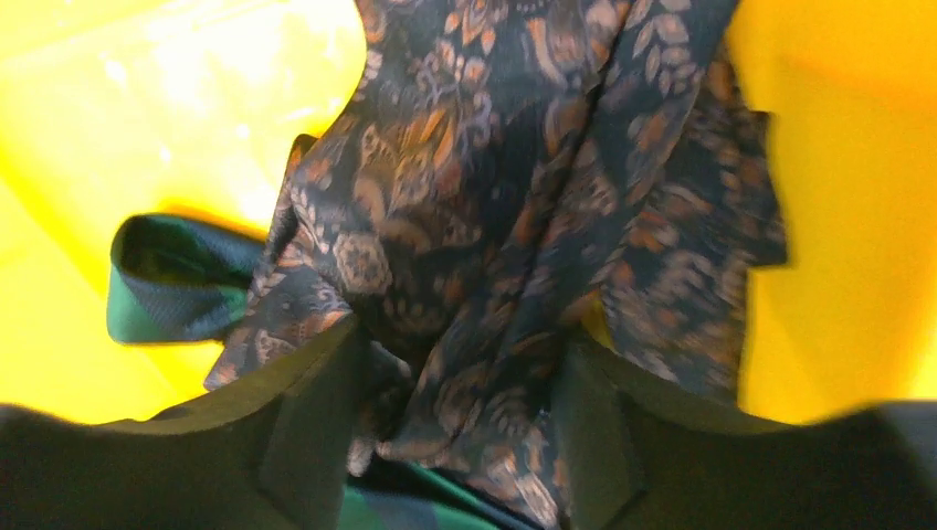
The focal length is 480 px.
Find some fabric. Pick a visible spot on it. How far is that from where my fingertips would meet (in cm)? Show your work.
Where the fingertips would meet: pixel (455, 323), depth ≈ 14.9 cm
Fabric: pixel (532, 181), depth ≈ 9.7 cm
Forward = object depth - fingertip depth = 9.7 - 14.9 = -5.2 cm
Right of the fingertips ≈ 1.7 cm
Down from the fingertips ≈ -3.5 cm
Distance = sqrt(forward^2 + right^2 + down^2) = sqrt((-5.2)^2 + 1.7^2 + (-3.5)^2) = 6.5 cm
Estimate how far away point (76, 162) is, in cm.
13.8
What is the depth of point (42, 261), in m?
0.16
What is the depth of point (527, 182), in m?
0.10
